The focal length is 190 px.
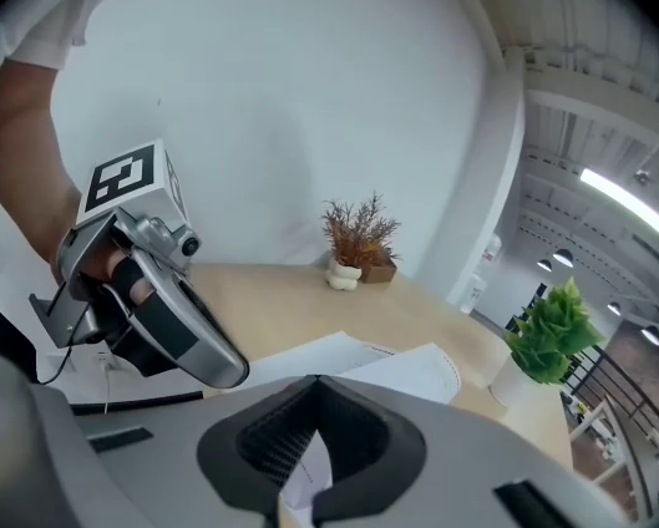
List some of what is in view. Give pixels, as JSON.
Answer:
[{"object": "leafy green plant", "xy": [556, 325]}, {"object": "plain white pot", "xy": [507, 382]}]

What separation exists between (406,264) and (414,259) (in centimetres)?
7.9

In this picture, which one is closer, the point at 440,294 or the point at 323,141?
the point at 323,141

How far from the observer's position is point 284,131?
17.86 inches

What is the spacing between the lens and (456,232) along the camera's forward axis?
3.937ft

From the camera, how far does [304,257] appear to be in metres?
0.68

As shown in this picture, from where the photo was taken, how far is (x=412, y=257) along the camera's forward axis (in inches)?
45.81

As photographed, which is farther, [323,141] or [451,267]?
[451,267]

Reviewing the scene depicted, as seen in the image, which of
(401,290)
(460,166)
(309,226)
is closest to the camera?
(309,226)

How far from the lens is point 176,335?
83 mm

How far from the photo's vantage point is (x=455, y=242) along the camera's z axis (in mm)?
1209

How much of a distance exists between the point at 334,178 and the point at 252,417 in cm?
65.5

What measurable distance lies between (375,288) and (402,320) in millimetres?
193

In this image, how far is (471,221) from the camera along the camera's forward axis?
3.736 feet

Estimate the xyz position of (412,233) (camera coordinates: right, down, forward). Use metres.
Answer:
(0.481, -0.181, 1.045)

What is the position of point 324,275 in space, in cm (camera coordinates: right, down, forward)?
(-1.7, 4.0, 64.3)

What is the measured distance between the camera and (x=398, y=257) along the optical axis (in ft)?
3.48

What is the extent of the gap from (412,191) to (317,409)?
3.282ft
